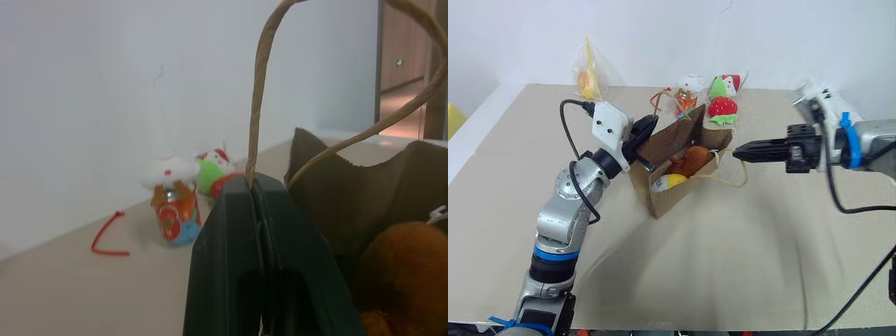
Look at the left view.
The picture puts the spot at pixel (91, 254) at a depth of forty-four centimetres.
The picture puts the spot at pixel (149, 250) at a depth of forty-three centimetres.
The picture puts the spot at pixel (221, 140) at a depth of sixty-nine centimetres.
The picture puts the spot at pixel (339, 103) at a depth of ninety-six centimetres.
